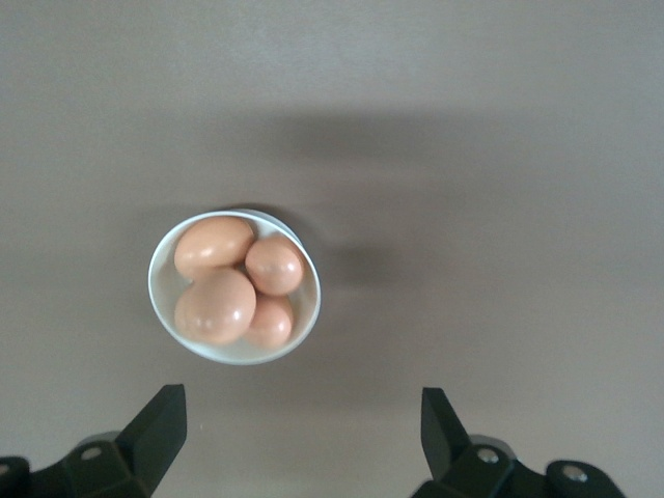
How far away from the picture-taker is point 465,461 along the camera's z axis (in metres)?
0.103

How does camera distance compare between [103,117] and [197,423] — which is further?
[197,423]

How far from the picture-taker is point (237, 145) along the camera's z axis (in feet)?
0.929

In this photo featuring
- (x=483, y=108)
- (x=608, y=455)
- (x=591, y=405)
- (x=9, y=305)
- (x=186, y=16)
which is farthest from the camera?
(x=608, y=455)

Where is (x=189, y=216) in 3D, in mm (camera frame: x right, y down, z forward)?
(-110, -26, 303)

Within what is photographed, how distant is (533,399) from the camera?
0.374 m

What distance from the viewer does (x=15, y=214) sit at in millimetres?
302

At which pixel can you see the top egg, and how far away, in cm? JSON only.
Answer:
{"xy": [215, 306], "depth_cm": 25.1}

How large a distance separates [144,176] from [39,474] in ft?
0.743

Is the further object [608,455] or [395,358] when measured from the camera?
[608,455]

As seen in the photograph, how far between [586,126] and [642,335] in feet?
0.648

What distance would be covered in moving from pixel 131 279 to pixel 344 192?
187 millimetres

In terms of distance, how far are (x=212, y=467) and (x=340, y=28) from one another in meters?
0.414

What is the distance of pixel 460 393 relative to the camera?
0.370 metres

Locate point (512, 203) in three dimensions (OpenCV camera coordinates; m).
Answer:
(0.133, -0.035, 0.300)

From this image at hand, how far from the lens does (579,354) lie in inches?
13.91

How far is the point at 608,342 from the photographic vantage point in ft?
1.145

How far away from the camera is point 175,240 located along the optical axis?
27.6 cm
